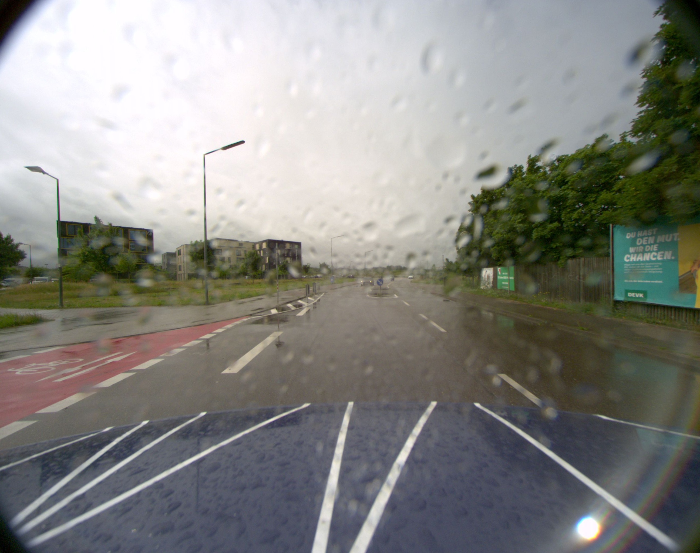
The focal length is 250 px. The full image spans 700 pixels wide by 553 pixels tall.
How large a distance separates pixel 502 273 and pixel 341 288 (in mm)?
18517

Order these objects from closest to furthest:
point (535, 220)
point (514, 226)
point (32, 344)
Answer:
point (32, 344)
point (514, 226)
point (535, 220)

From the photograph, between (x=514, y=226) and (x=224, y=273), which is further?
(x=224, y=273)

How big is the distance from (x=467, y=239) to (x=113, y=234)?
1260 inches

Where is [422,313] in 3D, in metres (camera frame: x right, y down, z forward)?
(3.00, 1.46, 10.36)

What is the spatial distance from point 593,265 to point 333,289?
74.3 feet

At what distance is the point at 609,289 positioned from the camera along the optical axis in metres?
8.45

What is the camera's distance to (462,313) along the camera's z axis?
10.7 m

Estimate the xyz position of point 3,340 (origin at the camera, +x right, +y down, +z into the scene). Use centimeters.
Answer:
(-1030, 181, 727)

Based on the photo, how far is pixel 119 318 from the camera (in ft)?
34.5

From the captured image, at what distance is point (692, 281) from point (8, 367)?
15.8 metres

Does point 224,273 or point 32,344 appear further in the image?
point 224,273

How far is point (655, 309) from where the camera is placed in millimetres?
7020

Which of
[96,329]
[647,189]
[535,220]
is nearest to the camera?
[647,189]

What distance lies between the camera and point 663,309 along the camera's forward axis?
6.78 metres

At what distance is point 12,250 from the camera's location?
3783cm

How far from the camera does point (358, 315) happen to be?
10.2 meters

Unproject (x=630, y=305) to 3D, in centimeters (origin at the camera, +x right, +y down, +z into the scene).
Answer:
(866, 82, 764)

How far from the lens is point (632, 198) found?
622cm

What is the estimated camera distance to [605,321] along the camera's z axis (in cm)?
766

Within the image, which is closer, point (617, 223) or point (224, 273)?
point (617, 223)

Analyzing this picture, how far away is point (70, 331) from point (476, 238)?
85.7 ft

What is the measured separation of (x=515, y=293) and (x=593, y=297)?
5.90m
